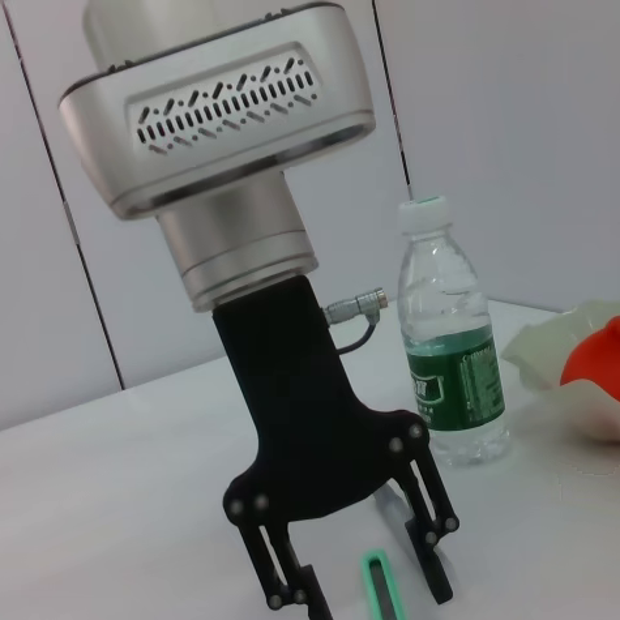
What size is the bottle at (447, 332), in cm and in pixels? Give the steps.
Actual span ≈ 17.6 cm
Opposite edges: (423, 201), (472, 464)
Span in the image = √((472 − 423)² + (464 − 201)²) = 268 px
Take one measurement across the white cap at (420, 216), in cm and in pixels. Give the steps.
Actual span ≈ 3.1 cm
Opposite edges: (400, 220), (449, 211)
Span in the image = √((449 − 400)² + (220 − 211)²) = 50 px
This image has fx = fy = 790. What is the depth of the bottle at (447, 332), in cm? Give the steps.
Distance from the camera = focal length × actual span ÷ span in the image = 790 × 17.6 ÷ 268 = 51.9 cm
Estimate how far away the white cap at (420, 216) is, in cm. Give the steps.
Distance from the camera = focal length × actual span ÷ span in the image = 790 × 3.1 ÷ 50 = 49.0 cm
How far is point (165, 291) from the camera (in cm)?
89.6
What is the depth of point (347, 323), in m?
0.96
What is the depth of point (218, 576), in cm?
45.8
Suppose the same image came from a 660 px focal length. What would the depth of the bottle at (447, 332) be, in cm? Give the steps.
Distance from the camera = focal length × actual span ÷ span in the image = 660 × 17.6 ÷ 268 = 43.3 cm
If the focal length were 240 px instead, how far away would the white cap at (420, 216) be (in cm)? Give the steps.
Distance from the camera = focal length × actual span ÷ span in the image = 240 × 3.1 ÷ 50 = 14.9 cm
